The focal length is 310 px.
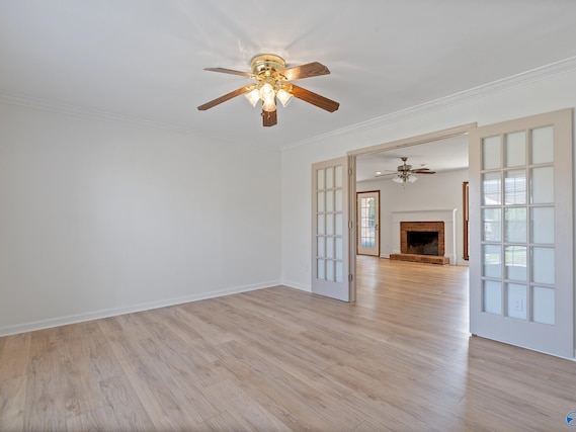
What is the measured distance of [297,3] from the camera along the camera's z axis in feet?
6.04

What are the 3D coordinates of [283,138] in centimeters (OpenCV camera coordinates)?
(-5, -122, 482)

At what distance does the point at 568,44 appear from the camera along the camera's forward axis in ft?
7.12

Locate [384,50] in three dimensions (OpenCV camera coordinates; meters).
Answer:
(0.73, -1.26, 2.30)

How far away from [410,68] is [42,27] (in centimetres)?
272

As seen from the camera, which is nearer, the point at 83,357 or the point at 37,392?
the point at 37,392

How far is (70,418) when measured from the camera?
1872 millimetres

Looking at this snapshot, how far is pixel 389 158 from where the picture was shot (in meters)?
6.43

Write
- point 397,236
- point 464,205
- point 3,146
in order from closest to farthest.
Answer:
point 3,146, point 464,205, point 397,236

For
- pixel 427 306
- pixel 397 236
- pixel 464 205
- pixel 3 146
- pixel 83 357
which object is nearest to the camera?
pixel 83 357

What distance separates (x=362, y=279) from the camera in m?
5.98

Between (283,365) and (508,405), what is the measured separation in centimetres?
152

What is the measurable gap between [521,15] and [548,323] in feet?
7.83

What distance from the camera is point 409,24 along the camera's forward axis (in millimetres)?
1999

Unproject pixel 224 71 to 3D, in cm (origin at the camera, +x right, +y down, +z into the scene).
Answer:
(-46, -105, 224)

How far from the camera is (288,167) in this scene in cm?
539

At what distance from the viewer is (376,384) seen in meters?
2.13

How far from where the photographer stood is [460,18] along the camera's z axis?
1.92 metres

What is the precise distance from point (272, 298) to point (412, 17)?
12.1ft

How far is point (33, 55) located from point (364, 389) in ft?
11.5

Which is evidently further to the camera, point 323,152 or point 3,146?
point 323,152

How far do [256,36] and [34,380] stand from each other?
9.68 feet

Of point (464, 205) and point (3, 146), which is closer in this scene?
point (3, 146)
